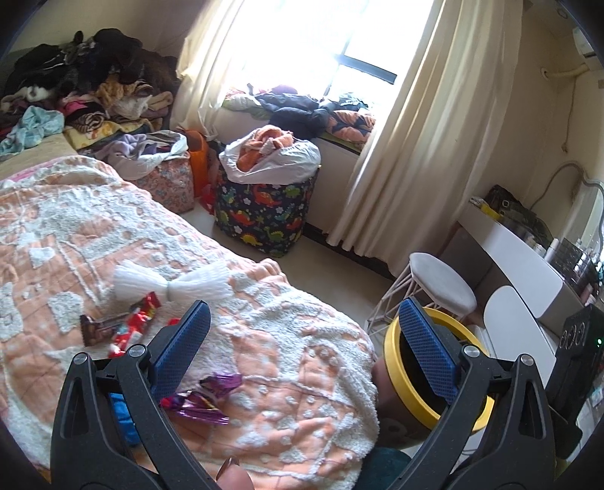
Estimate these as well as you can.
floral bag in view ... Yes
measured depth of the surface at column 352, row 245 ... 1369 mm
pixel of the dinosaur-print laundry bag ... column 264, row 207
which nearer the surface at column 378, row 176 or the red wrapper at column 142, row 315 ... The red wrapper at column 142, row 315
